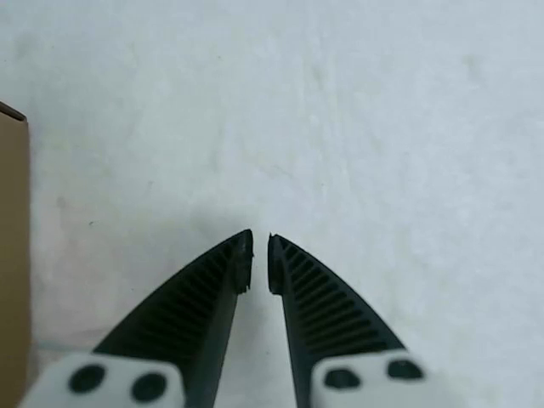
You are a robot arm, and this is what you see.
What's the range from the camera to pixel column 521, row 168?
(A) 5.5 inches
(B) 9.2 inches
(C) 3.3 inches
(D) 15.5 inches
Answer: A
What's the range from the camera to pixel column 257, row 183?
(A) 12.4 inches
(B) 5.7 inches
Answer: B
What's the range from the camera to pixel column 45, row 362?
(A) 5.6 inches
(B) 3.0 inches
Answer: A
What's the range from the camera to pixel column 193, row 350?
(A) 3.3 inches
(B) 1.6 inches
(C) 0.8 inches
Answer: A
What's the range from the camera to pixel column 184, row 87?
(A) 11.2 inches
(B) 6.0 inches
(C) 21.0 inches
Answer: B
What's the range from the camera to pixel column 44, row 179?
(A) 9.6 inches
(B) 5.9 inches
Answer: B
